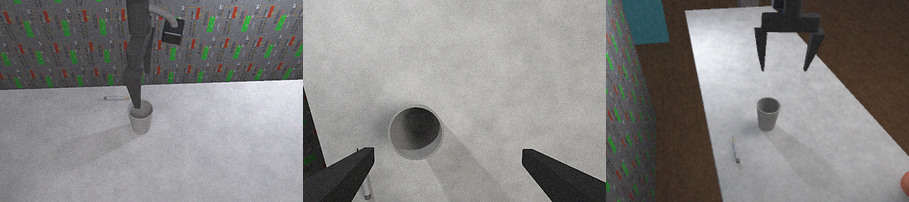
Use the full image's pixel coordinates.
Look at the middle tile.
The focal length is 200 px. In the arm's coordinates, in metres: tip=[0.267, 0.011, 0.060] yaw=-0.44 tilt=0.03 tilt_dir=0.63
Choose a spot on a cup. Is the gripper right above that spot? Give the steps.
Cup: at (415, 132)
Spot straight below the gripper: (441, 121)
Offset right in the picture ≈ -0.040 m
Offset up in the picture ≈ -0.038 m
Picture right, in the arm's axes = (cos(yaw), sin(yaw)) = (cos(-0.44), sin(-0.44)) = (0.905, -0.426)
Picture up, in the arm's axes = (-sin(yaw), cos(yaw)) = (0.426, 0.905)
Move = offset right × picture right + offset up × picture up = -0.040 × (0.905, -0.426) + (-0.038) × (0.426, 0.905) = (-0.052, -0.017) m
New position = tip + move = (0.267, 0.011) + (-0.052, -0.017) = (0.215, -0.006) m
Distance to move = √((-0.052)² + (-0.017)²) = 0.055 m
Lined up (within 0.02 m)? 0.055 ≥ 0.02, so no
